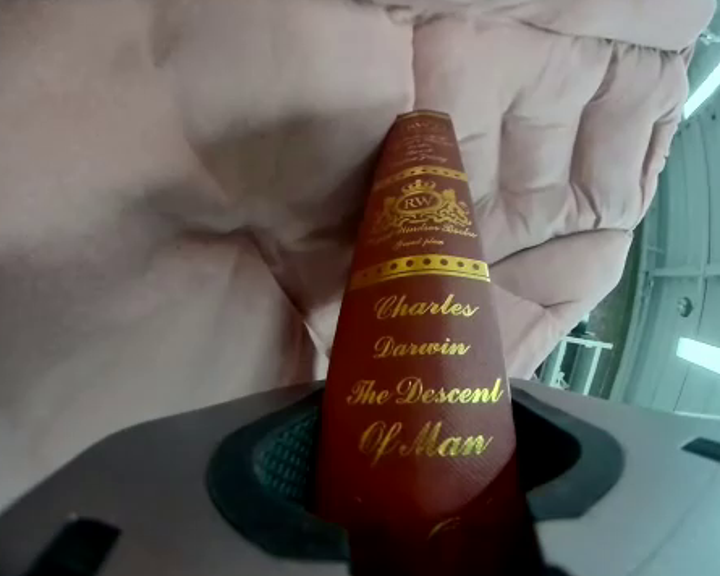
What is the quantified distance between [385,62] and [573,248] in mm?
452

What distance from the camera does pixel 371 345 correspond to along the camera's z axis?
92mm

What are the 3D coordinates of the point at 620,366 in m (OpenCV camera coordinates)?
(3.340, 1.189, 2.049)

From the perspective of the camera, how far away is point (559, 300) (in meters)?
0.343

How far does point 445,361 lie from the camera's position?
0.078 metres

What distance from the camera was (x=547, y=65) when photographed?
15.5 centimetres

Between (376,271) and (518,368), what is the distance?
0.299 metres

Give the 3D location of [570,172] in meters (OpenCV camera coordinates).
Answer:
(0.341, -0.191, 0.280)

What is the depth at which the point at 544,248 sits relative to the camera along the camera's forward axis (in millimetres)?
350

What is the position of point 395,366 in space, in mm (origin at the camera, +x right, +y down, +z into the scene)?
(12, 27, 83)

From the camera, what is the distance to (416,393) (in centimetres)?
7.5

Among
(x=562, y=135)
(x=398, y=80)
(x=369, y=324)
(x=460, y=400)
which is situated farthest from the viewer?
(x=562, y=135)

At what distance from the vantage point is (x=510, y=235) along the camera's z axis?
0.326 meters

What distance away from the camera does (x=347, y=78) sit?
10.2 centimetres

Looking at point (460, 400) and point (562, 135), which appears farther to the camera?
point (562, 135)

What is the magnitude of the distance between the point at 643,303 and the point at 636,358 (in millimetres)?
778

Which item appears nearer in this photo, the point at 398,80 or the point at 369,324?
the point at 369,324

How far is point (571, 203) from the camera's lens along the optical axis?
0.979 ft

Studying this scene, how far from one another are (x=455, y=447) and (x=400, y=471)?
0.062ft

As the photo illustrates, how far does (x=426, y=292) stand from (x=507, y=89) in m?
0.273

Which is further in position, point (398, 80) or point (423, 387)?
point (398, 80)

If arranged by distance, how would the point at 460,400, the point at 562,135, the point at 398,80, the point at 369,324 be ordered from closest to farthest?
the point at 460,400 → the point at 369,324 → the point at 398,80 → the point at 562,135

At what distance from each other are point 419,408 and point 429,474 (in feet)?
0.071
